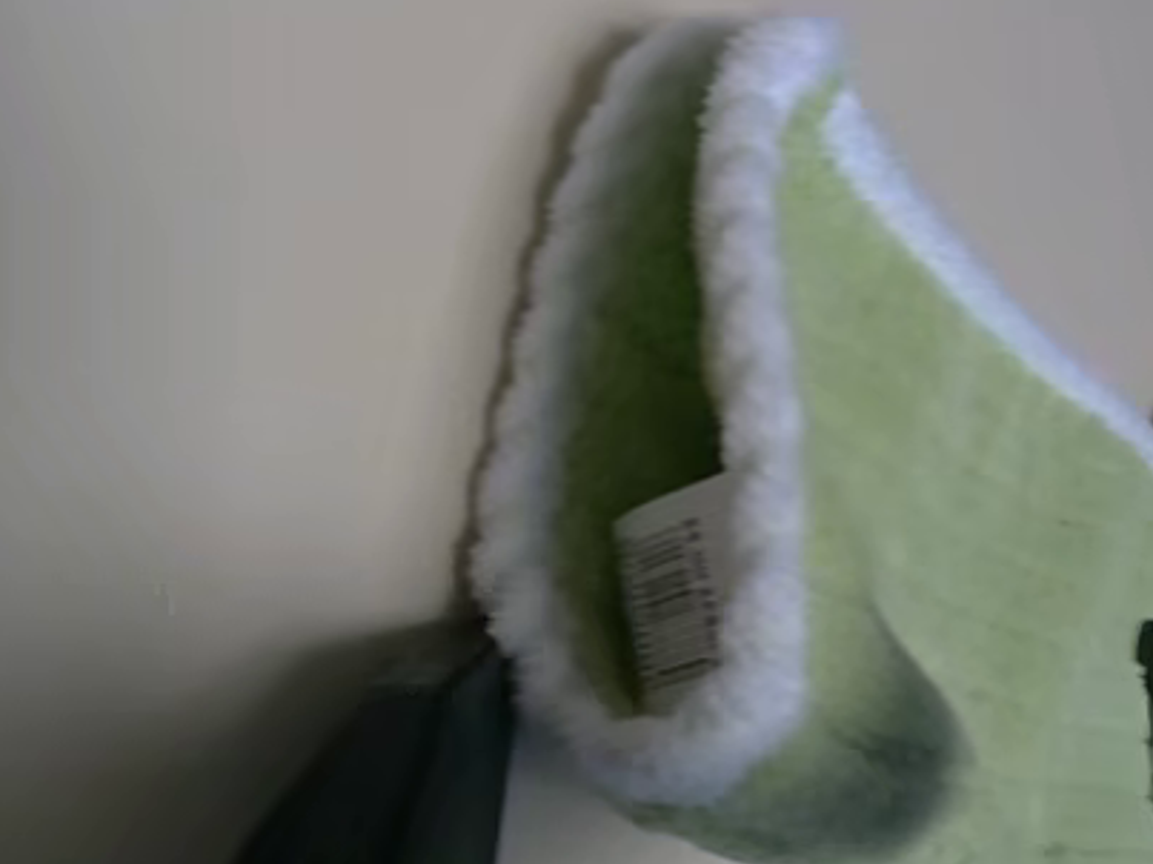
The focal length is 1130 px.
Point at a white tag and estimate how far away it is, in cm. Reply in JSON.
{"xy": [670, 542], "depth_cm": 12.4}
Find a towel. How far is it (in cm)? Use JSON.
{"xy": [931, 513], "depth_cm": 18.0}
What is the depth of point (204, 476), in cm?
10.9
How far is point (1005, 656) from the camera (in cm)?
19.7
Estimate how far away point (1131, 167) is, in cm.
33.1
